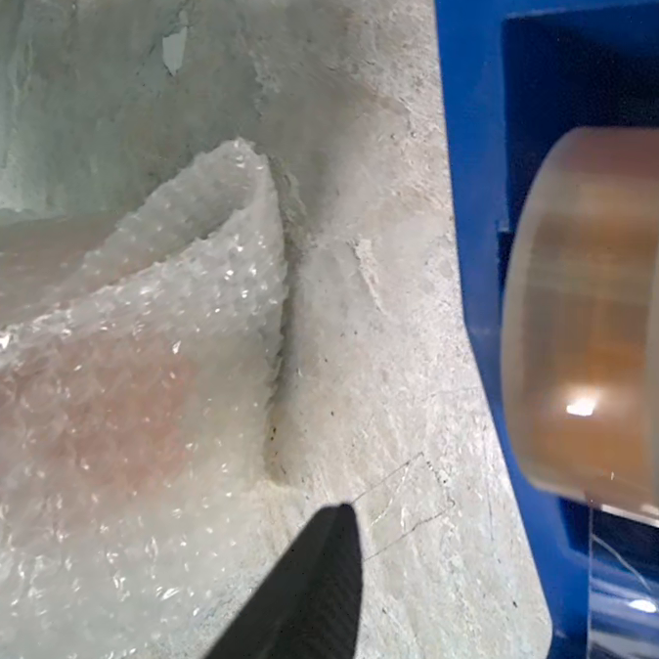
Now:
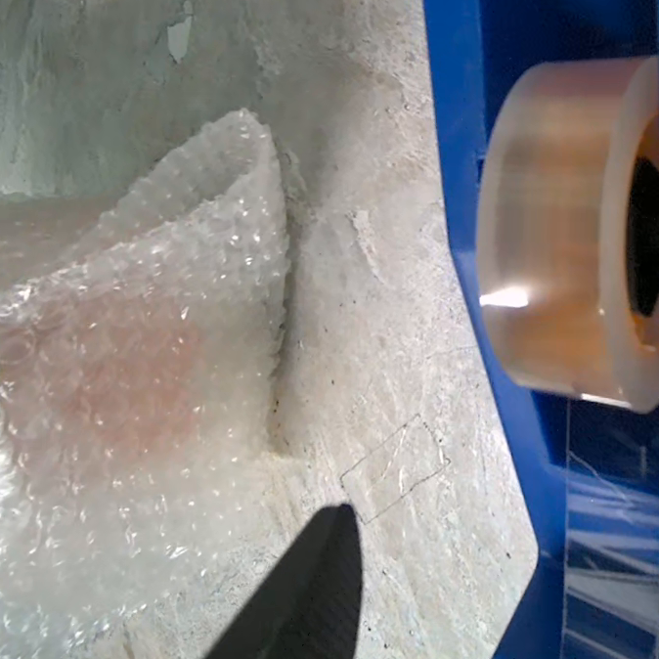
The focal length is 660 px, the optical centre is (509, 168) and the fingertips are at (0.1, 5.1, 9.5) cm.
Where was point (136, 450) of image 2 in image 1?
[124, 492]
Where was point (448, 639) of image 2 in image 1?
out of view
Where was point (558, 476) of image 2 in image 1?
[578, 564]
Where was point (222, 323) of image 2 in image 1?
[216, 354]
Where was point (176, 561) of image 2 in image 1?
[167, 602]
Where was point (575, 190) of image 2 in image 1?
[615, 281]
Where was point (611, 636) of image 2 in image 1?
out of view
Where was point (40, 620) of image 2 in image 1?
out of view
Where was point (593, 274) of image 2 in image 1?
[634, 378]
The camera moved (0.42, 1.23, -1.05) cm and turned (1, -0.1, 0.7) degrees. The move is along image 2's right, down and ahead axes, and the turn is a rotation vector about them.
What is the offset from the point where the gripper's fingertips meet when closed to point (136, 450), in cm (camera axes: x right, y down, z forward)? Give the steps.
Match in image 1: (124, 492)
Lens distortion: small
Corrected for the turn = (124, 492) rotated by (-1, 0.1, -0.7) degrees = (126, 511)
Parallax in y = 511 - 450 = 61 px
Pixels from centre = 511 - 168 = 343 px
Depth = (focal length * move down - pixels from centre * move ahead) / parallax = (660 * 1.23 - 343 * (-1.05)) / 61 = (811.8 - (-360.15)) / 61 = 1171.95 / 61 = 19.2 cm
Right of the camera ≈ -10.9 cm
Down from the camera ≈ 7.7 cm
Offset = (right, down, depth) - fingertips = (-10.9, 7.7, 19.2) - (0.1, 5.1, 9.5) = (-11.0, 2.6, 9.7) cm
Between the fingers? no
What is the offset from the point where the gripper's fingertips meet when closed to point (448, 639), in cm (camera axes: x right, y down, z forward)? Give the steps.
Match in image 1: out of view, so can't triangulate
Depth ≈ 22.2 cm
Right of the camera ≈ -2.1 cm
Down from the camera ≈ 14.8 cm
Offset = (right, down, depth) - fingertips = (-2.1, 14.8, 22.2) - (0.1, 5.1, 9.5) = (-2.2, 9.7, 12.7) cm
Between the fingers? no
